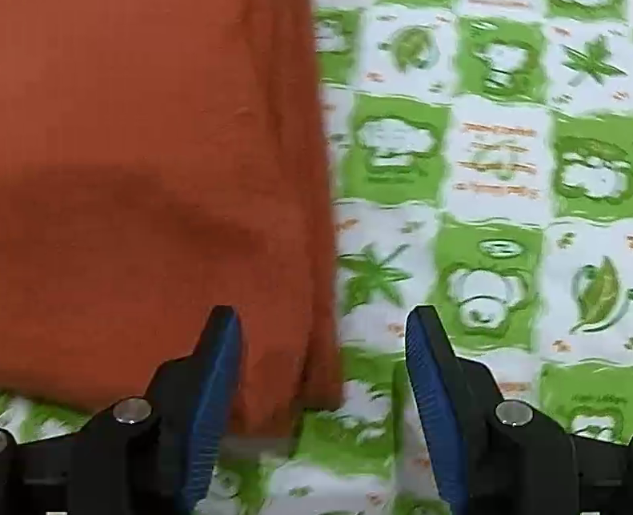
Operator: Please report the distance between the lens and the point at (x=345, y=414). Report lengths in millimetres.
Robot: 166mm, roughly.
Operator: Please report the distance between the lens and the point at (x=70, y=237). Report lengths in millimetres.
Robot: 168mm, roughly.
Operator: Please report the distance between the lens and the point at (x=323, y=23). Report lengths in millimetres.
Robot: 210mm, roughly.
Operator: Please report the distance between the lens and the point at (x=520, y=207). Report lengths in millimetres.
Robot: 170mm, roughly.
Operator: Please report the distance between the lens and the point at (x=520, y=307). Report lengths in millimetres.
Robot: 160mm, roughly.
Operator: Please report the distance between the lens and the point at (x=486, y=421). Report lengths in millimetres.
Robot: 79mm, roughly.
